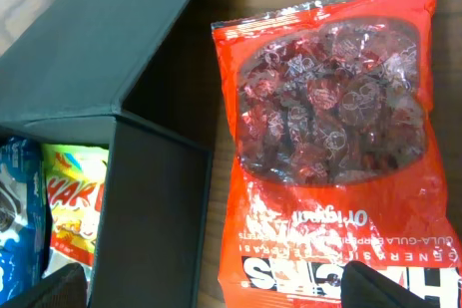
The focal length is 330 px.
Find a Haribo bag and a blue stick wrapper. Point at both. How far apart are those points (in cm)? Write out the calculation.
Haribo bag: pixel (336, 201), depth ≈ 13.7 cm
Blue stick wrapper: pixel (13, 235), depth ≈ 23.6 cm
Gap in the image plane ≈ 20.1 cm
Depth gap = 23.6 - 13.7 = 9.9 cm
Distance = √(gap in the image plane² + depth gap²) = √(20.1² + 9.9²) = 22.4 cm
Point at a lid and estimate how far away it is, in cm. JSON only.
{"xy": [68, 70], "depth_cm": 19.4}
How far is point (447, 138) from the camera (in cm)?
14.4
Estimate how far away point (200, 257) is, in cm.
19.9
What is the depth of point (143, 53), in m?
0.167
